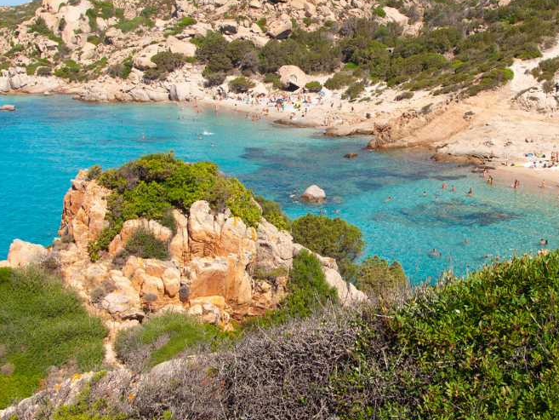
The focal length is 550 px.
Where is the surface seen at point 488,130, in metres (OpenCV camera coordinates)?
(15.24, -5.76, 38.34)

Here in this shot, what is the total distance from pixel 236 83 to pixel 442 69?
76.6 feet

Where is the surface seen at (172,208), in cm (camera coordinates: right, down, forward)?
(-294, -7, 1605)

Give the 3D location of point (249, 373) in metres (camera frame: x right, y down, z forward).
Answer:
(-0.42, 2.47, 8.68)

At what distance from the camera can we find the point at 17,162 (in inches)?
1625

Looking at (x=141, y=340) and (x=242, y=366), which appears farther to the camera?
(x=141, y=340)

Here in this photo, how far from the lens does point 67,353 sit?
12.6 m

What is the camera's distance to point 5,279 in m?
14.5

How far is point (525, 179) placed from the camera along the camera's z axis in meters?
31.5

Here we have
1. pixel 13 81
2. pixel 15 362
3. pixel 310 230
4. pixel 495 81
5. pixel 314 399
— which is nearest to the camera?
pixel 314 399

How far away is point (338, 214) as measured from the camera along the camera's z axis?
28630mm

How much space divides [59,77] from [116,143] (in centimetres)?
3655

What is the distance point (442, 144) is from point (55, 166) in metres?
27.1

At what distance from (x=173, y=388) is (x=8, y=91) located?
74.8 m

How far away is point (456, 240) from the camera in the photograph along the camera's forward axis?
24.3 metres

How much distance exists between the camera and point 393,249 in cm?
2402

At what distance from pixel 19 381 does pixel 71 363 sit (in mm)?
944

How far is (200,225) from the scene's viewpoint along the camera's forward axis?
15158 mm

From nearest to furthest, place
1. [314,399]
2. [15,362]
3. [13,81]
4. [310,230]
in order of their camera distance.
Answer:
[314,399] < [15,362] < [310,230] < [13,81]

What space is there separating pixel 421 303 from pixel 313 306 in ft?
20.0

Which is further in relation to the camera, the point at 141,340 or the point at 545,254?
the point at 141,340

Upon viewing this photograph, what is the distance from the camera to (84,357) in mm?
12447

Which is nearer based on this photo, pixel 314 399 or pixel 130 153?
pixel 314 399
